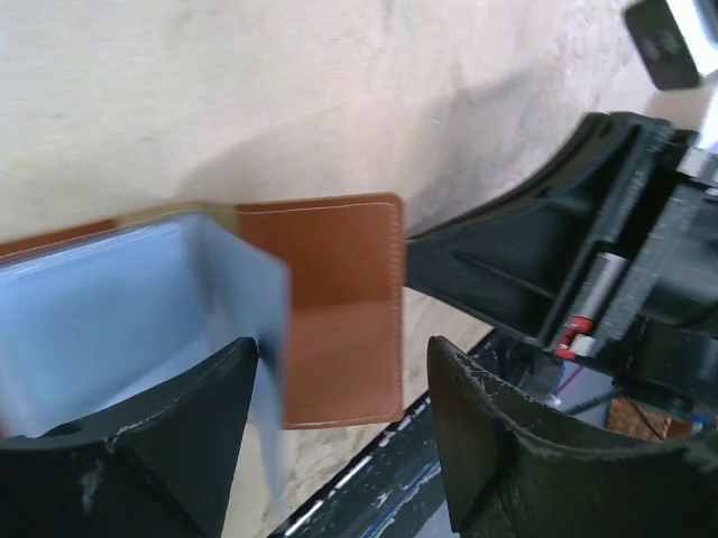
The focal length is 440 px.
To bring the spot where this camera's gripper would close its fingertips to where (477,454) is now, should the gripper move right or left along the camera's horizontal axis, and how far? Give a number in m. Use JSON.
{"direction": "right", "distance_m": 0.029}

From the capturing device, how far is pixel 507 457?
2.61 inches

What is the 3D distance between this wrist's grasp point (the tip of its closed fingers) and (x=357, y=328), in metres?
0.025

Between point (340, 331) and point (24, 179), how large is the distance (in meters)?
0.112

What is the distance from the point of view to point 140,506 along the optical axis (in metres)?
0.066

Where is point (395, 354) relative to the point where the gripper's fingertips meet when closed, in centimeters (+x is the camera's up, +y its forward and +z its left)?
(-0.9, 3.0, -2.1)

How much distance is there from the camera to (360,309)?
17.1 centimetres

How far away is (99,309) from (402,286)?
107 mm

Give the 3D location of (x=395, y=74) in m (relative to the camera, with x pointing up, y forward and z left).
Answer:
(0.097, 0.211, -0.015)

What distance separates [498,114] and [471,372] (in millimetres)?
227

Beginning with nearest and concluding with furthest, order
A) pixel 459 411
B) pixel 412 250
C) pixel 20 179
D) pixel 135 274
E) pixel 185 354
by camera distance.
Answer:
pixel 459 411 < pixel 20 179 < pixel 135 274 < pixel 185 354 < pixel 412 250

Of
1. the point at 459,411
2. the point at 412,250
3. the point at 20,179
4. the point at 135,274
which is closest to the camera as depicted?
the point at 459,411

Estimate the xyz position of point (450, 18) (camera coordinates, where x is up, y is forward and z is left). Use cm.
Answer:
(13.4, 22.8, -4.5)

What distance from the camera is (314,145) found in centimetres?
18.9

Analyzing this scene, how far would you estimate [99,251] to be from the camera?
14.0 cm

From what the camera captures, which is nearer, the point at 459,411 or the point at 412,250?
the point at 459,411

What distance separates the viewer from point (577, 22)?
12.91 inches

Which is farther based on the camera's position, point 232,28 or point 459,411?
point 232,28

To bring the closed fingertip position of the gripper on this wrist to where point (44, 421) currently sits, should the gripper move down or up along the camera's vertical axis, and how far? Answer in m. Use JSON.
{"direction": "down", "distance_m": 0.024}

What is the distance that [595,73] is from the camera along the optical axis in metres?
0.374

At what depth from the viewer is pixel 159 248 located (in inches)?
6.05

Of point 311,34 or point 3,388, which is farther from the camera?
point 311,34

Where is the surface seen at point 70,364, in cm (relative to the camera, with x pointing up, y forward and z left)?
(-3.0, 14.3, 9.7)

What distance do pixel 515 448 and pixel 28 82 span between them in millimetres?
148

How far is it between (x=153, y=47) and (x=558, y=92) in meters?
0.302

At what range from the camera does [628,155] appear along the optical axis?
16.2 centimetres

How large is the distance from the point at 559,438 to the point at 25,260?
14.6 cm
